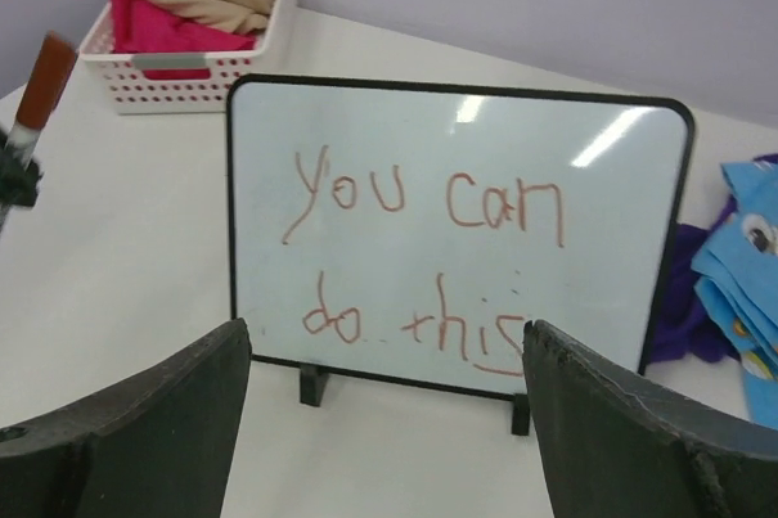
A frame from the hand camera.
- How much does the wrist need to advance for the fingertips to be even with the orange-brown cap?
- 4.6 inches
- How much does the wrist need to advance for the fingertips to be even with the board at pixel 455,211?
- 7.0 inches
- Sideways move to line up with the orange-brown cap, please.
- left by 5.0 inches
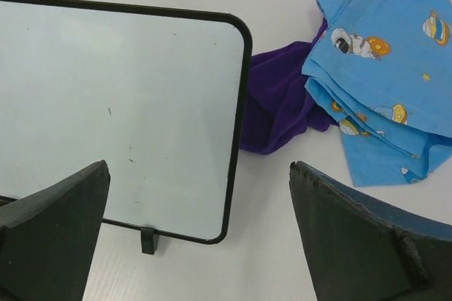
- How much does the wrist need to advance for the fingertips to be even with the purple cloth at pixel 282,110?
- 6.4 inches
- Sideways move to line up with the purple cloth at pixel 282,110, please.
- right by 3.6 inches
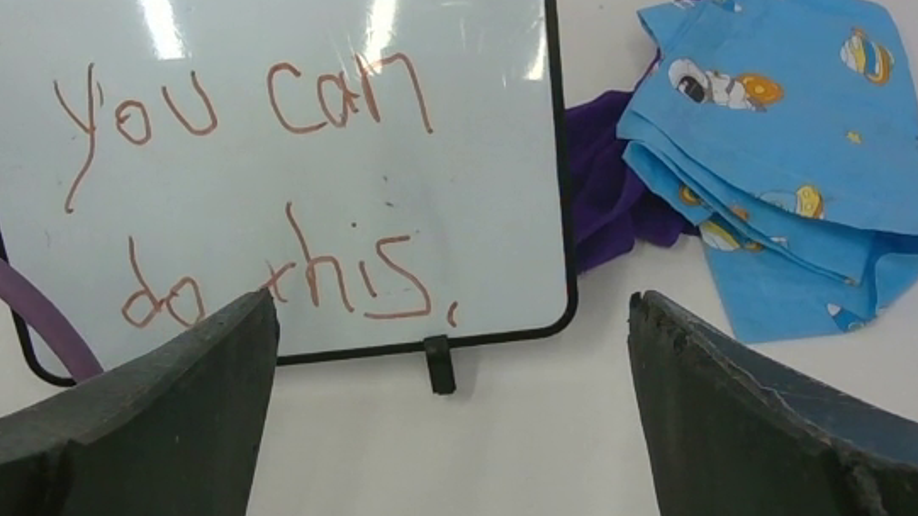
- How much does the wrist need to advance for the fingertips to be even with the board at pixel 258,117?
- 7.3 inches
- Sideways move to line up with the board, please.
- left by 3.8 inches
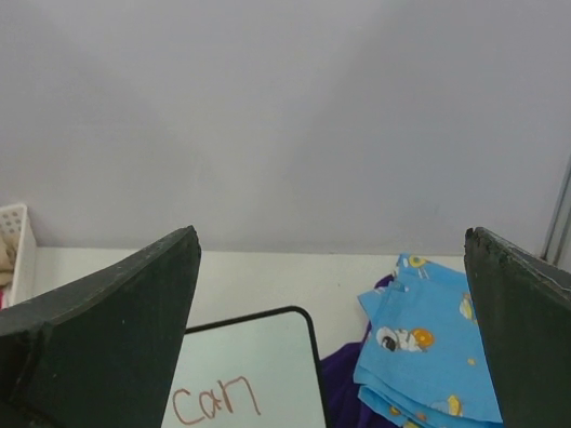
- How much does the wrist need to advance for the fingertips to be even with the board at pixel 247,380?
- 2.1 inches
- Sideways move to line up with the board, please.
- left by 3.3 inches
